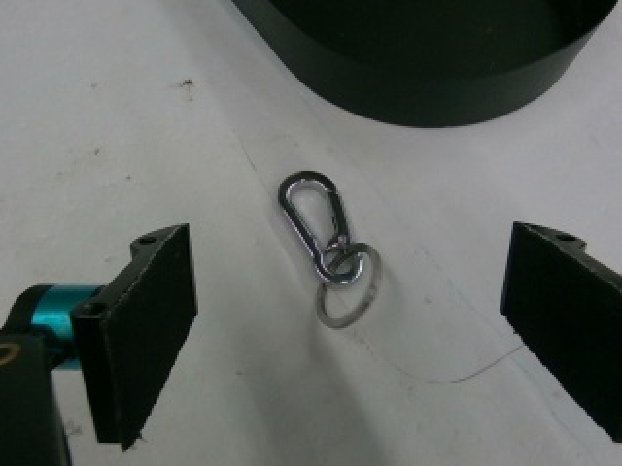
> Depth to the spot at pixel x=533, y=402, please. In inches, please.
~5.4 inches
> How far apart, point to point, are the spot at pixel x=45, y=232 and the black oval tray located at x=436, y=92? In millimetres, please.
~159 millimetres
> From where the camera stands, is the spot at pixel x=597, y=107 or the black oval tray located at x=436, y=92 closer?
The black oval tray located at x=436, y=92
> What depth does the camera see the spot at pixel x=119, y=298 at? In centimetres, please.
~6.7 centimetres
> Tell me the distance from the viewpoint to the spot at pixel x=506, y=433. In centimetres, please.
~13.3 centimetres
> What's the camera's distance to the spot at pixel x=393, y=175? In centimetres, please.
~17.0 centimetres
